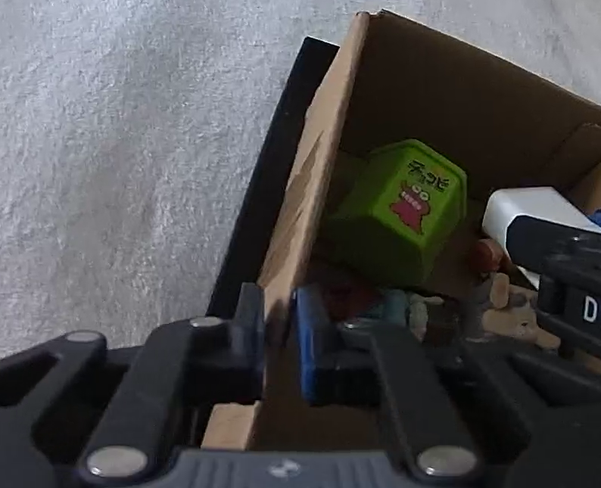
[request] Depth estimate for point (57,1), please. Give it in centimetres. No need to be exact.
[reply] around 33 centimetres
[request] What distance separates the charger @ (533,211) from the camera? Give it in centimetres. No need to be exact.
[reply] around 20 centimetres
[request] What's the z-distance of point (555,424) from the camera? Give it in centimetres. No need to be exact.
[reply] around 7 centimetres
